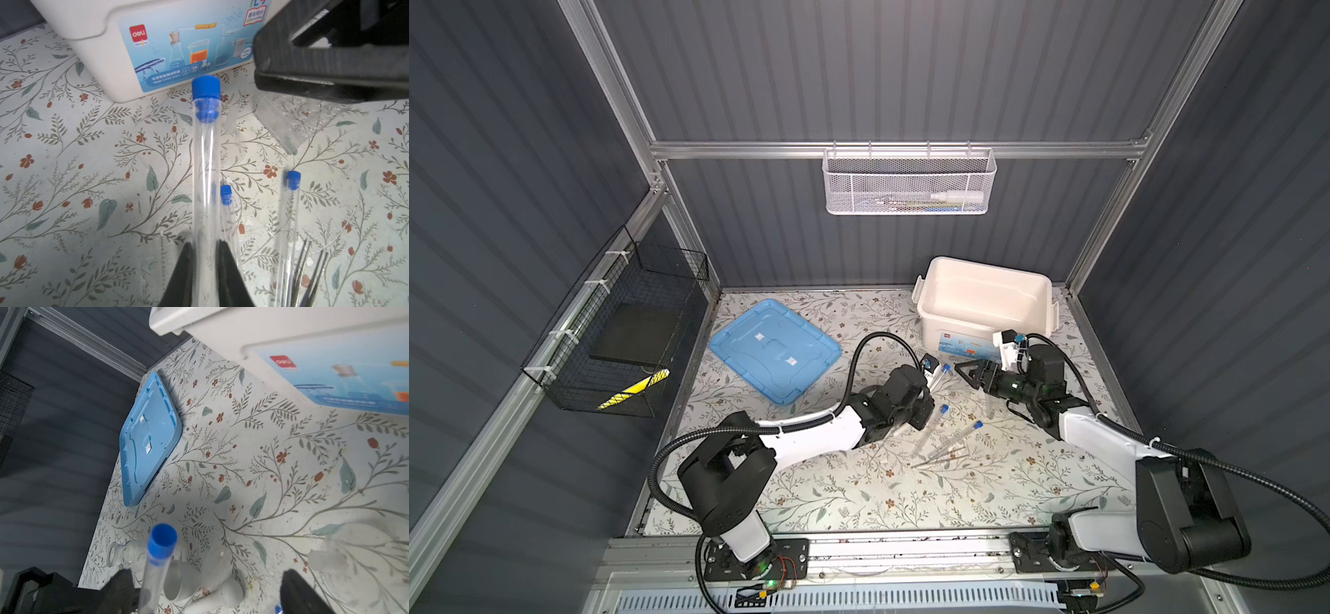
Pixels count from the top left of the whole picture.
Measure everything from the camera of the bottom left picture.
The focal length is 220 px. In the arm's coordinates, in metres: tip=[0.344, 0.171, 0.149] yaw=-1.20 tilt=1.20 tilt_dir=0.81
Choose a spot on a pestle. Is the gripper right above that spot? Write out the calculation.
Pestle: at (220, 597)
Spot straight below the gripper: (330, 586)
Offset right in the picture ≈ -0.108 m
Offset up in the picture ≈ -0.006 m
Picture right, in the arm's axes = (cos(yaw), sin(yaw)) = (cos(-1.20), sin(-1.20)) = (0.362, -0.932)
Picture up, in the arm's axes = (-sin(yaw), cos(yaw)) = (0.932, 0.362)
Move = offset right * picture right + offset up * picture up = -0.108 * (0.362, -0.932) + (-0.006) * (0.932, 0.362) = (-0.045, 0.098) m
Goal = tip + move = (0.344, 0.171) + (-0.045, 0.098) = (0.299, 0.269) m
Length of the move = sqrt((-0.045)^2 + 0.098^2) = 0.108 m
Lined up (within 0.02 m)? 0.108 >= 0.02, so no
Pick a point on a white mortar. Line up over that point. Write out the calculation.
White mortar: at (177, 584)
Spot straight below the gripper: (330, 586)
Offset right in the picture ≈ -0.169 m
Offset up in the picture ≈ 0.007 m
Picture right, in the arm's axes = (cos(yaw), sin(yaw)) = (cos(-1.20), sin(-1.20)) = (0.362, -0.932)
Picture up, in the arm's axes = (-sin(yaw), cos(yaw)) = (0.932, 0.362)
Move = offset right * picture right + offset up * picture up = -0.169 * (0.362, -0.932) + 0.007 * (0.932, 0.362) = (-0.055, 0.160) m
Goal = tip + move = (0.344, 0.171) + (-0.055, 0.160) = (0.289, 0.331) m
Length of the move = sqrt((-0.055)^2 + 0.160^2) = 0.169 m
Lined up before moving (within 0.02 m)? 0.169 >= 0.02, so no
